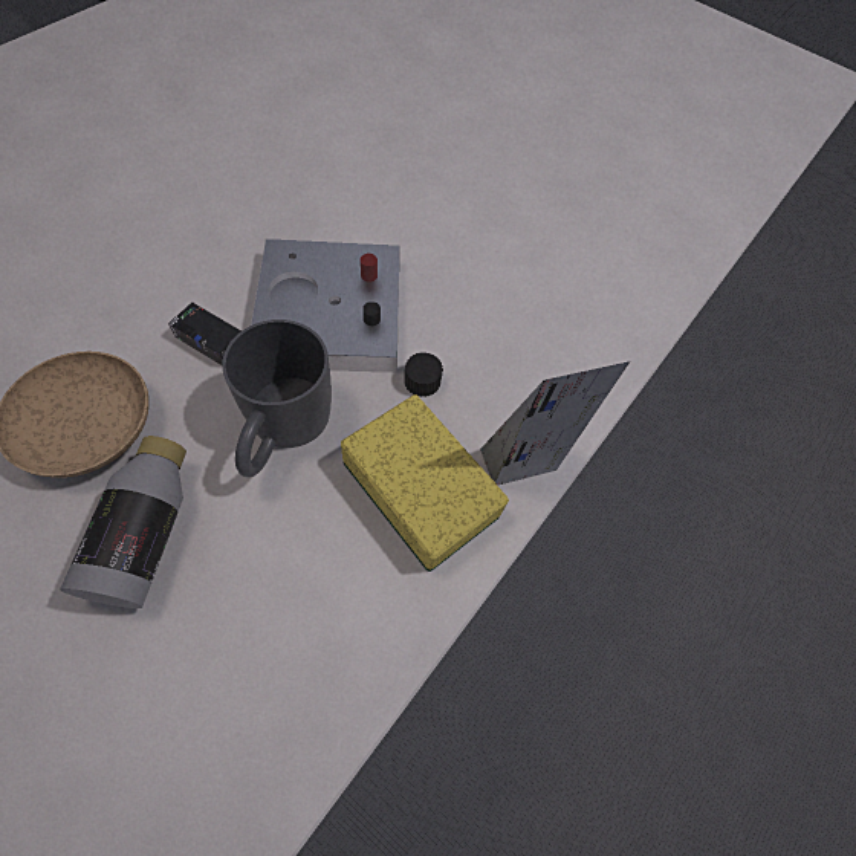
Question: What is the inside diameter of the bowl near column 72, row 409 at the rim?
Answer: approximately 9.9 cm

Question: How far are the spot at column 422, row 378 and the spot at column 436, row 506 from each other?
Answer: approximately 11.5 cm

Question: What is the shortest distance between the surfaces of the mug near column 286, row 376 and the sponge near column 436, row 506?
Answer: approximately 2.6 cm

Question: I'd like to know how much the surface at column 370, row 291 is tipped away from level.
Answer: approximately 0 degrees

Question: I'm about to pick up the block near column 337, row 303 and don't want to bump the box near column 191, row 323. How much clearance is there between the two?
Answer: approximately 0.6 cm

